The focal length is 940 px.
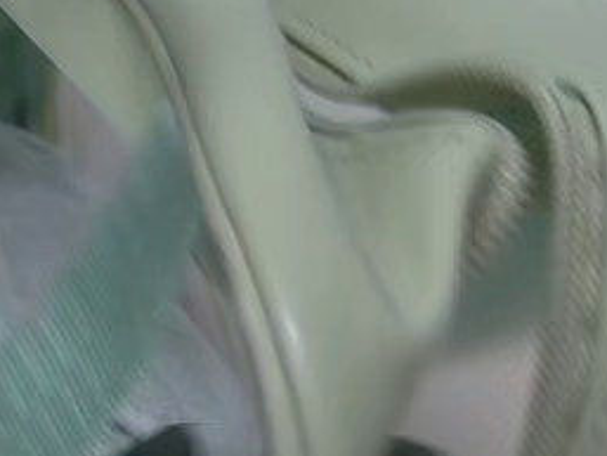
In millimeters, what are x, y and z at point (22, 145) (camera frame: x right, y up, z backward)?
(-58, 17, -190)

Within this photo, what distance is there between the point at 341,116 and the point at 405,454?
4.4 centimetres

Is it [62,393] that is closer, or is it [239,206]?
[239,206]

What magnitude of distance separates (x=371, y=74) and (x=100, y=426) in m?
0.055

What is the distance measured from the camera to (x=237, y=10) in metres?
0.103

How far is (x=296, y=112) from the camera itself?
0.095m

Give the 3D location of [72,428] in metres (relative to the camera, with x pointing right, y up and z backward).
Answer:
(-0.030, -0.026, -0.116)

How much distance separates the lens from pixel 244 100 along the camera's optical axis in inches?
3.73

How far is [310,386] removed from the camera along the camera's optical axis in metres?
0.075

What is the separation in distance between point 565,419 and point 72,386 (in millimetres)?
58

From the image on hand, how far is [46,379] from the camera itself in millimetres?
114

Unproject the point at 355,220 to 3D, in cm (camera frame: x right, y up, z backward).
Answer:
(0.5, 0.1, -9.6)

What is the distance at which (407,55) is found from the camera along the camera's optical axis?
0.117 meters

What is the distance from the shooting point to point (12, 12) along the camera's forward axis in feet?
0.448

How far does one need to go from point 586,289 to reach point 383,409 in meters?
0.024

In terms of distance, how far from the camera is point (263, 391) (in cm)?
7.6

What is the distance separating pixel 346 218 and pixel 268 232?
0.049ft

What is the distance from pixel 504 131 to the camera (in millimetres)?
99

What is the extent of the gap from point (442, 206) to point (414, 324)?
0.046 feet
